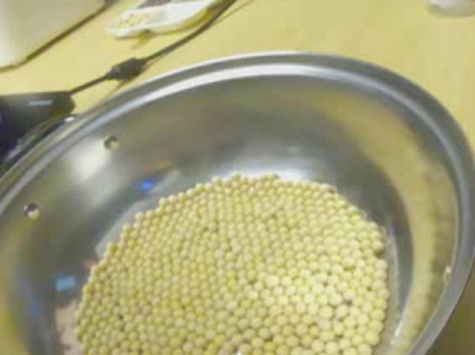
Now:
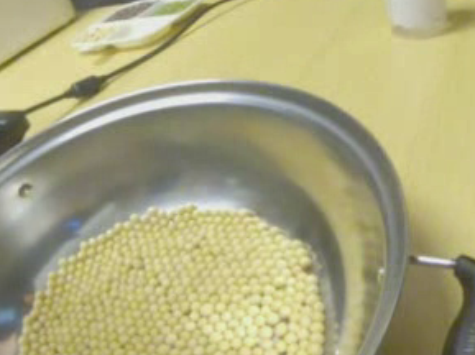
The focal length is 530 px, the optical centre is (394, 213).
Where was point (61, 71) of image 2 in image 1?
[98, 56]
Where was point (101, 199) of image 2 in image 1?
[168, 165]
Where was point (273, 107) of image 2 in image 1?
[341, 79]
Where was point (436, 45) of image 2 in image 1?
[473, 23]
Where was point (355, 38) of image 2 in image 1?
[393, 18]
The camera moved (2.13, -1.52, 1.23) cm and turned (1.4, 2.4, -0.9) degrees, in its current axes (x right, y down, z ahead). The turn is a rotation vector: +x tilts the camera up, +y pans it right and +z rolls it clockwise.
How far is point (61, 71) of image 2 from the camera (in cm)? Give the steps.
Match in image 1: (98, 56)
Lens distortion: too large to triangulate
Depth by eye ≈ 53.5 cm
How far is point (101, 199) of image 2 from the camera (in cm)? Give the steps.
Match in image 1: (168, 165)
Lens distortion: too large to triangulate
Depth by eye ≈ 30.2 cm
